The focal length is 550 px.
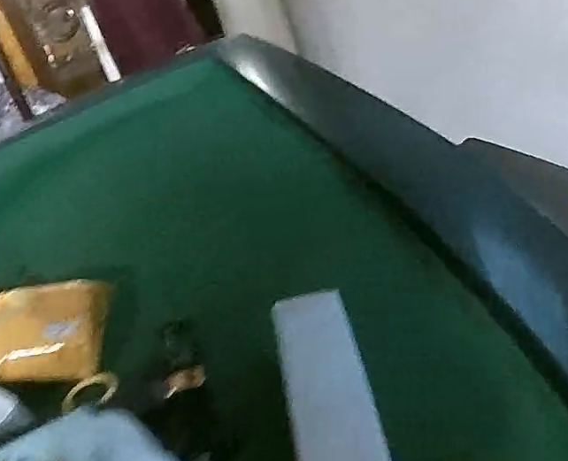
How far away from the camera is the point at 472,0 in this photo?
110.7 centimetres

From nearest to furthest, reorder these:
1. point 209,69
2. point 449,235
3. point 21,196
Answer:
point 449,235, point 21,196, point 209,69

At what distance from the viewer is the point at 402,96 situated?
155.4cm

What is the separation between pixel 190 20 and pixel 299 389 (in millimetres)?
1146

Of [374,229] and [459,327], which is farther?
[374,229]

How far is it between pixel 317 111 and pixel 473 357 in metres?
0.26

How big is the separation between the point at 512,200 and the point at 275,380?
160 millimetres

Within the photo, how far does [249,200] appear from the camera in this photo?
1.121 ft

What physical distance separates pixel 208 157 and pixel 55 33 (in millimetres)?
942

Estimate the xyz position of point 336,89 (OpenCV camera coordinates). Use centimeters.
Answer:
(4.7, -11.8, 45.0)

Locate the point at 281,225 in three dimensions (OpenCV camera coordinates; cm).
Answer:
(-0.1, -0.3, 31.0)

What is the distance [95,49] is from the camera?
1.17 m

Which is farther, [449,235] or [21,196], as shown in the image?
[21,196]

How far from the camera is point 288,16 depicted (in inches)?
76.58

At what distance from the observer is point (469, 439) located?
0.575 ft

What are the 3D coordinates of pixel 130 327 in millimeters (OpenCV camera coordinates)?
(-77, 49, 264)

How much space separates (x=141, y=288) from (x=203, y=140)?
0.594ft

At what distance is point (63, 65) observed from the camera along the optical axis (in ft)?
3.81

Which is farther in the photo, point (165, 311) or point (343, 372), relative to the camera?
point (165, 311)

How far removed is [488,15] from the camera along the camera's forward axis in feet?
3.54

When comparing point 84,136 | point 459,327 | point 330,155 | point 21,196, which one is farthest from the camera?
point 84,136

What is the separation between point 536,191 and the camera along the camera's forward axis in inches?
28.92
